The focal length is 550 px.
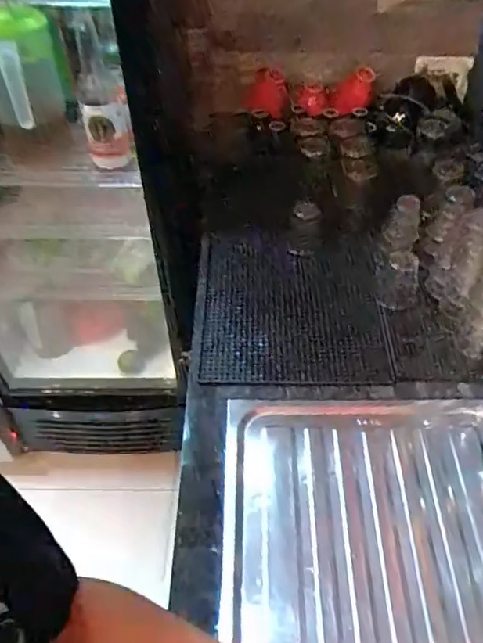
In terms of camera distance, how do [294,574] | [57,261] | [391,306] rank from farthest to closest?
[57,261] → [391,306] → [294,574]

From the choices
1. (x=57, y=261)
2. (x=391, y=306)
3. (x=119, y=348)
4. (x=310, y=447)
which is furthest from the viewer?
(x=119, y=348)

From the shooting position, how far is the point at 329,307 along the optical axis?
105.5cm

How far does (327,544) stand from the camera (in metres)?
0.675

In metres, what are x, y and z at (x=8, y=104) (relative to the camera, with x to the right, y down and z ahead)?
(-0.401, -0.373, 0.985)

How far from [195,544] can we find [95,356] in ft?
3.267

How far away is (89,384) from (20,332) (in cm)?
24.5

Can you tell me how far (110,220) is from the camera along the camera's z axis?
45.52 inches

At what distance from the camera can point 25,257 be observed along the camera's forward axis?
1251 millimetres

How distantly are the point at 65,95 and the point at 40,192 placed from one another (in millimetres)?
197

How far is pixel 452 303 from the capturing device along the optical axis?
85.8 cm

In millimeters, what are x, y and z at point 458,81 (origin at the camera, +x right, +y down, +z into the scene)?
(536, -590, 1382)

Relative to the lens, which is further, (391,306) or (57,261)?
(57,261)

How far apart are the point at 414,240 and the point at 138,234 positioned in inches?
21.44

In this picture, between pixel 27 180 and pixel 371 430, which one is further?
pixel 27 180

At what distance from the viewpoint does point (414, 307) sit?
937 millimetres

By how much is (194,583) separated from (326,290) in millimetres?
583

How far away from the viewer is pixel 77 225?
1.154 metres

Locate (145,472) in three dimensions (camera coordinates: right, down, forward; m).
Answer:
(-0.291, 0.458, 1.667)

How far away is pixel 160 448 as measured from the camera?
1659 millimetres

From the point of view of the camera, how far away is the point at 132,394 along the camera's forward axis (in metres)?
1.489

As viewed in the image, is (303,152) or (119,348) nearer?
(303,152)

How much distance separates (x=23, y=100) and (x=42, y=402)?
82.9 cm
